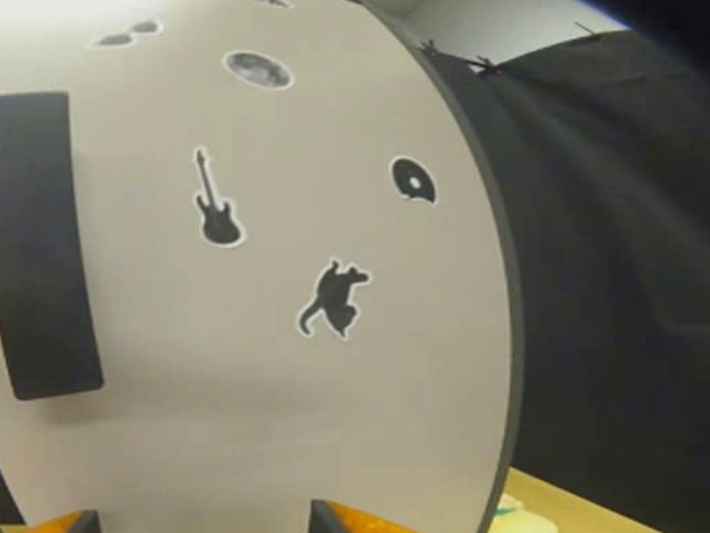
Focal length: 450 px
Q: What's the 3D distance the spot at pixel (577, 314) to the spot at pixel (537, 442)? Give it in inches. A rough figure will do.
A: Around 16 in.
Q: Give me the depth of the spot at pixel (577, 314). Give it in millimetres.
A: 1160 mm from the camera.
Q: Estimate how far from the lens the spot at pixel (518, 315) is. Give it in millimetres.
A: The spot at pixel (518, 315) sits about 372 mm away.
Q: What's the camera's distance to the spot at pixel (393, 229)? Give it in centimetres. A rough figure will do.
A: 30 cm.
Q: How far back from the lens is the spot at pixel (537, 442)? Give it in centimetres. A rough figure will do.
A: That's 108 cm.
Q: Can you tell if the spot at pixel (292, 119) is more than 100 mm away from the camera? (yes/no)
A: Yes
